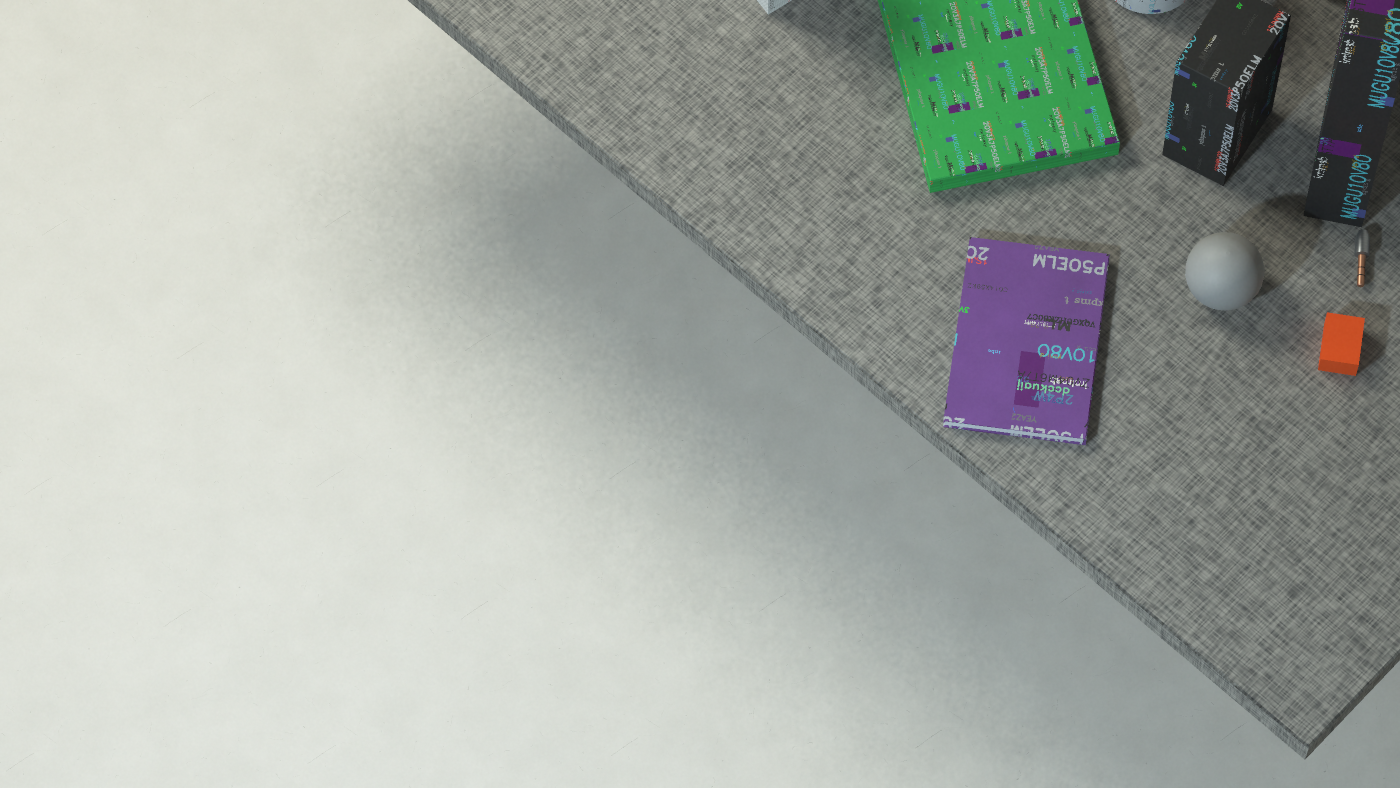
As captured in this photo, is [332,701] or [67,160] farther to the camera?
[67,160]

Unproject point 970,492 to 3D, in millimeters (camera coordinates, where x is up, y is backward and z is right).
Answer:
(-101, -3954, 276)

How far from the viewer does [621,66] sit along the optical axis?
3430mm

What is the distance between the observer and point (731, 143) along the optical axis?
3393 mm

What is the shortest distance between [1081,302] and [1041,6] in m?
0.289

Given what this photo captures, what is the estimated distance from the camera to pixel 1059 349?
3.281 m

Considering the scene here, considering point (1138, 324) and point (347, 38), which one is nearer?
point (1138, 324)

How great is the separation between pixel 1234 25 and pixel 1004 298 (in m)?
0.301

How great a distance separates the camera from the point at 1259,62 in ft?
10.578

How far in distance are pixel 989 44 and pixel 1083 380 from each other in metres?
0.331

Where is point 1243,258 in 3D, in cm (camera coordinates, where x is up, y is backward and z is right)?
(11.4, -325.5, 45.7)

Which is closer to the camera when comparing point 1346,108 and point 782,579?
point 1346,108

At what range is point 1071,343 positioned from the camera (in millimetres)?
3283

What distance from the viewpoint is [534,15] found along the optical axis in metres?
3.456

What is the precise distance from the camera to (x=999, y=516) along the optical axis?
3.941 m

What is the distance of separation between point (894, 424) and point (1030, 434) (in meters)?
0.735

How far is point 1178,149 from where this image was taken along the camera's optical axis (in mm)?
3348
